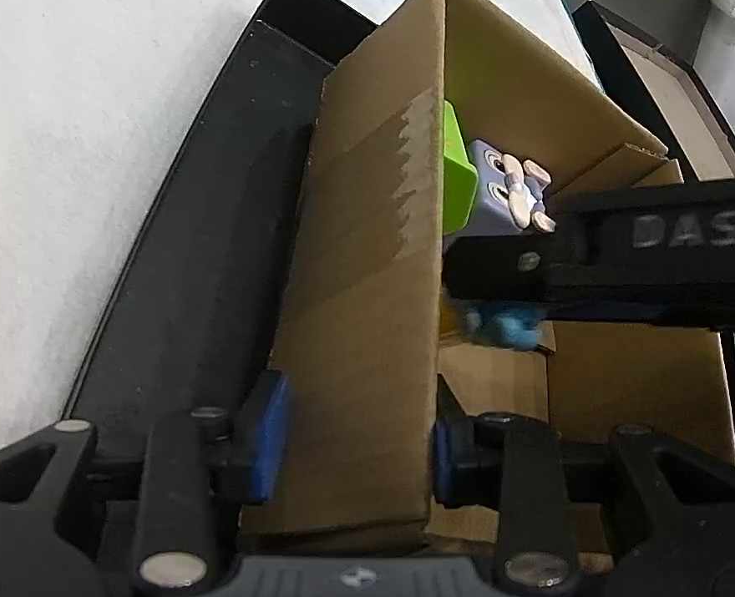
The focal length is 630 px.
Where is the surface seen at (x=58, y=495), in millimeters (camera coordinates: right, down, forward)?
(-40, 27, 72)

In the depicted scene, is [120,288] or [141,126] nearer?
[120,288]

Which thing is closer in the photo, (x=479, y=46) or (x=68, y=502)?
(x=68, y=502)

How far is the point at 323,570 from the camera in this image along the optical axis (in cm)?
6.4

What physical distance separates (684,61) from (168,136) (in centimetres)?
92.4

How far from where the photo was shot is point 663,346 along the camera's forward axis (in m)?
0.222

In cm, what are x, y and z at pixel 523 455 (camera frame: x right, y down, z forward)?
(2.3, 2.3, 8.7)

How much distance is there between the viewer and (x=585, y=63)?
1.623 feet

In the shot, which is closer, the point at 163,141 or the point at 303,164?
the point at 163,141

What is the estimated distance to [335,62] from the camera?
0.303 m

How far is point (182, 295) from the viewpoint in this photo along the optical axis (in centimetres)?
21.0

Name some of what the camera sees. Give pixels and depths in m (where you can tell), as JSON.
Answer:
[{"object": "figurine", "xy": [501, 328]}, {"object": "box", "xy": [372, 218], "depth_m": 0.160}]

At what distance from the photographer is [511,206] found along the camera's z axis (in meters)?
0.262

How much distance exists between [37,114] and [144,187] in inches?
1.95

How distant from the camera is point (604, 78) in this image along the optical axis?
0.589m

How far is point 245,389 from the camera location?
21.3cm

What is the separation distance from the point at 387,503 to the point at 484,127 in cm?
20.5

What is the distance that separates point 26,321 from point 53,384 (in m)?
0.021
